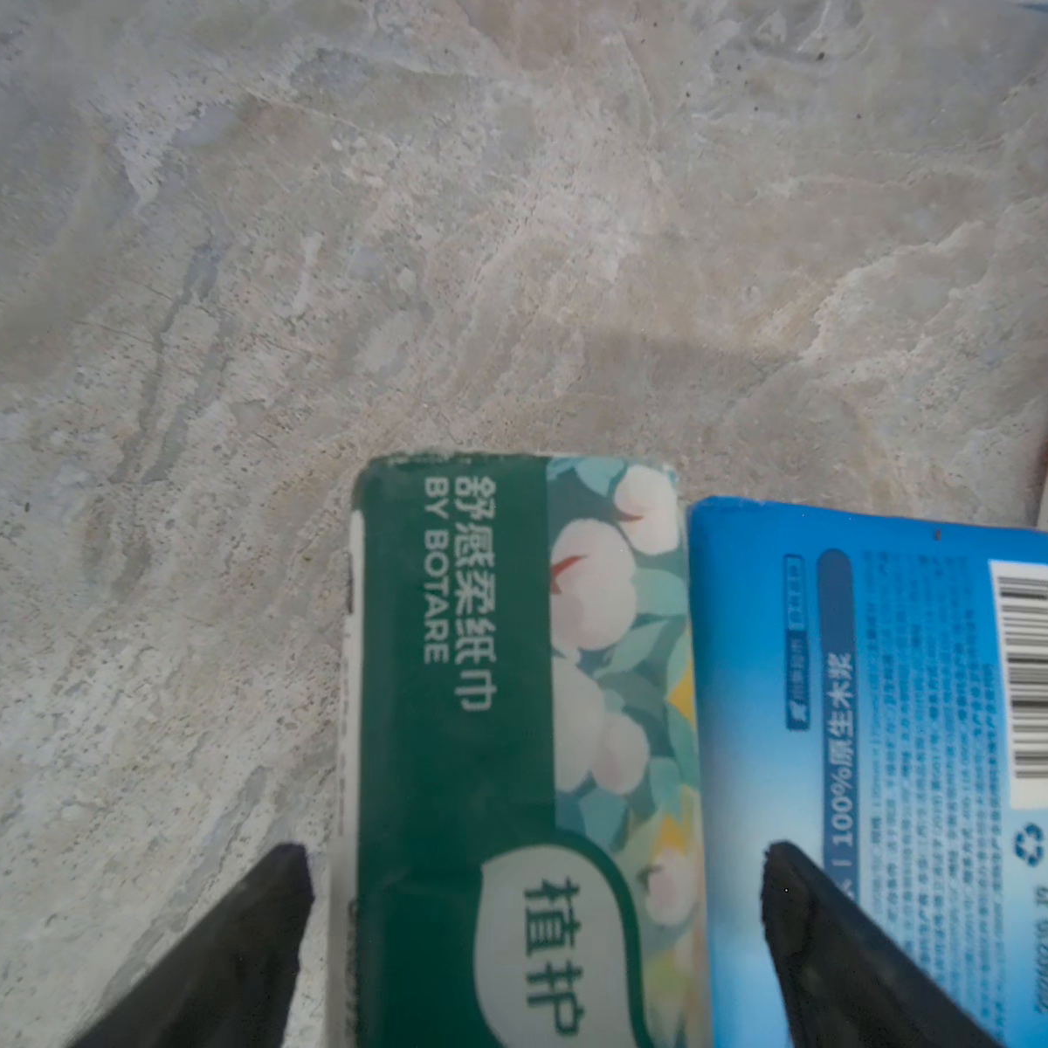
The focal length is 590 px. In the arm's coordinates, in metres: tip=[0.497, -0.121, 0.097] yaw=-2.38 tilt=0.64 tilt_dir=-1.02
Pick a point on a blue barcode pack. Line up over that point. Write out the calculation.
Blue barcode pack: pixel (881, 726)
Spot straight below the gripper: (538, 865)
Offset right in the image ≈ 0.068 m
Offset up in the image ≈ 0.018 m
Image right, in the arm's axes = (cos(yaw), sin(yaw)) = (cos(-2.38), sin(-2.38)) = (-0.724, -0.690)
Image up, in the arm's axes = (-sin(yaw), cos(yaw)) = (0.690, -0.724)
Move = offset right × image right + offset up × image up = 0.068 × (-0.724, -0.690) + 0.018 × (0.690, -0.724) = (-0.037, -0.060) m
Target = tip + move = (0.497, -0.121) + (-0.037, -0.060) = (0.460, -0.181) m
Distance to move = √((-0.037)² + (-0.060)²) = 0.070 m
Already lined up (within 0.02 m)? 0.070 ≥ 0.02, so no
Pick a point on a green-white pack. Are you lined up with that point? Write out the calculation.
Green-white pack: pixel (484, 726)
Spot straight below the gripper: (538, 865)
Offset right in the image ≈ -0.010 m
Offset up in the image ≈ 0.022 m
Image right, in the arm's axes = (cos(yaw), sin(yaw)) = (cos(-2.38), sin(-2.38)) = (-0.724, -0.690)
Image up, in the arm's axes = (-sin(yaw), cos(yaw)) = (0.690, -0.724)
Move = offset right × image right + offset up × image up = -0.010 × (-0.724, -0.690) + 0.022 × (0.690, -0.724) = (0.022, -0.009) m
Target = tip + move = (0.497, -0.121) + (0.022, -0.009) = (0.519, -0.130) m
Distance to move = √(0.022² + (-0.009)²) = 0.024 m
Lined up (within 0.02 m)? 0.024 ≥ 0.02, so no
